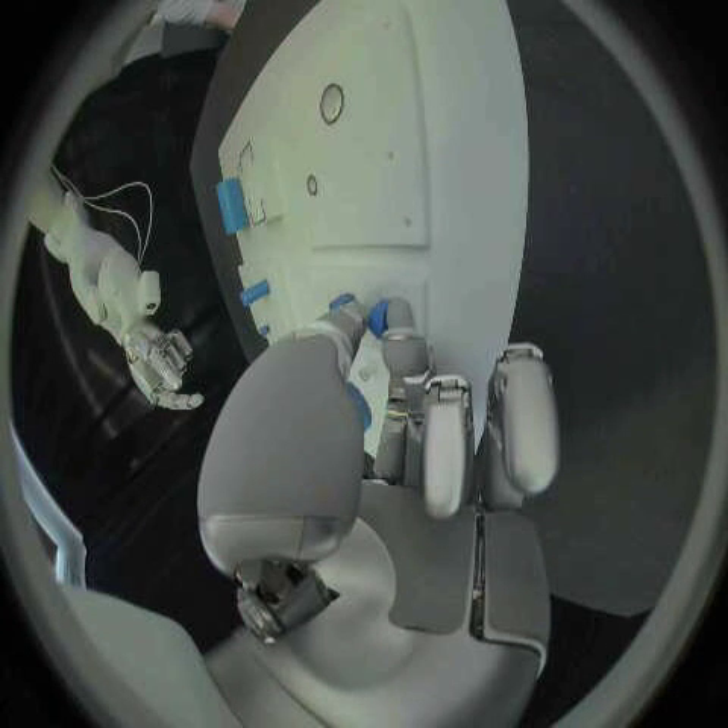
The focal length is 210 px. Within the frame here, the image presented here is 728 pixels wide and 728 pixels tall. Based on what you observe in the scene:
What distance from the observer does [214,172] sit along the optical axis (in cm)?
24.9

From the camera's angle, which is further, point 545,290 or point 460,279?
point 460,279

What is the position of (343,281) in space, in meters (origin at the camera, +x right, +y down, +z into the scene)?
(-0.019, -0.053, 0.160)

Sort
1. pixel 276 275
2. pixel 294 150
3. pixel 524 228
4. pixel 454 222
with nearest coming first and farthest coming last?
pixel 524 228 < pixel 454 222 < pixel 294 150 < pixel 276 275

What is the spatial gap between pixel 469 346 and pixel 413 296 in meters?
0.044

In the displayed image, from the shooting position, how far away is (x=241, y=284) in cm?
36.0

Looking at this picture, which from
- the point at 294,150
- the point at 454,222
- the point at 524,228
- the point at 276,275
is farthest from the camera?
the point at 276,275

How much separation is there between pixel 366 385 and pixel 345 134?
178 millimetres

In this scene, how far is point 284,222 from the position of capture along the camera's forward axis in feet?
0.590

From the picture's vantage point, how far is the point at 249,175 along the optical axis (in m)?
0.158

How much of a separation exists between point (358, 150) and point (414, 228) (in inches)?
2.10

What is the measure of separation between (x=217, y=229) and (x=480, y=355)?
51.4 centimetres

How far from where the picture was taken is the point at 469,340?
119 millimetres

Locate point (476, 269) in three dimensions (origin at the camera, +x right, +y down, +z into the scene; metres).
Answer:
(0.059, -0.041, 0.098)

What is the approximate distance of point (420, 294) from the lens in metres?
0.122

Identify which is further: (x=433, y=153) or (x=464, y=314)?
(x=464, y=314)

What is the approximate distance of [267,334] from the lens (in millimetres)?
322

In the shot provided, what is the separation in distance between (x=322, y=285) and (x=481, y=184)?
0.469 feet

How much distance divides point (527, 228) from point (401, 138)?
0.074 m

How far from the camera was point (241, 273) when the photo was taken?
29.9cm

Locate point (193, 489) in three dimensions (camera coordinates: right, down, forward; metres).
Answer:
(-0.741, 0.430, 0.628)

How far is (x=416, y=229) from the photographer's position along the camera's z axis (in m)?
0.103

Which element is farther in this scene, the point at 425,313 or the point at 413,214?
the point at 425,313
